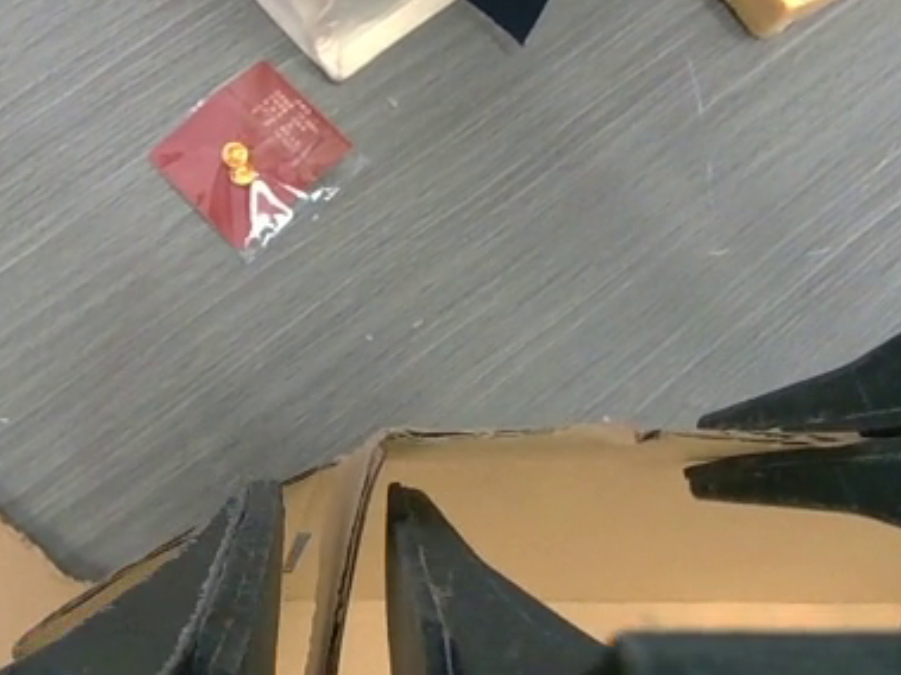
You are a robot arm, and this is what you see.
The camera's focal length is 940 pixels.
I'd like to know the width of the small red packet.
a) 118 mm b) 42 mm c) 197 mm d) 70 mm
d) 70 mm
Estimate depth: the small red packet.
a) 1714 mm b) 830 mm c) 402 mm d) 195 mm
c) 402 mm
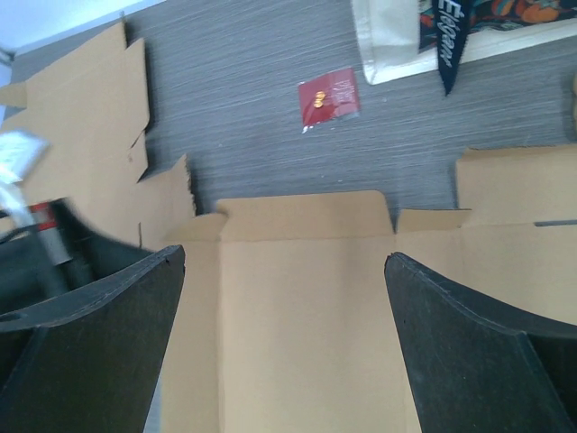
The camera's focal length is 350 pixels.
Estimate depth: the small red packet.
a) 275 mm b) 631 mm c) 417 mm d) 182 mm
c) 417 mm
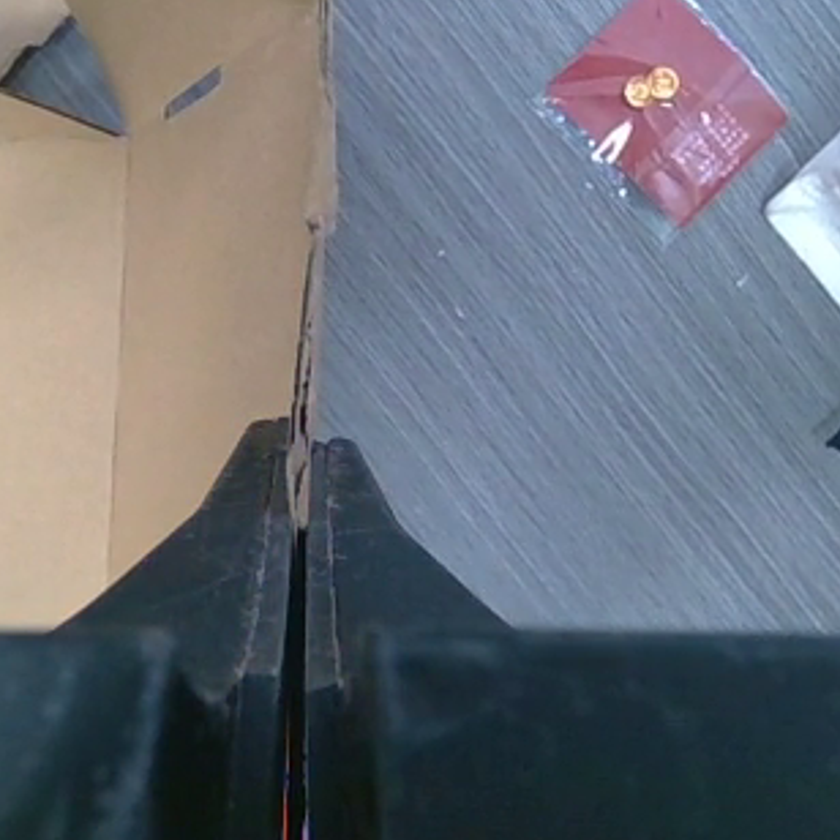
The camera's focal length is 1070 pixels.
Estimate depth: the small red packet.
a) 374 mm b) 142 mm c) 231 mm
a) 374 mm
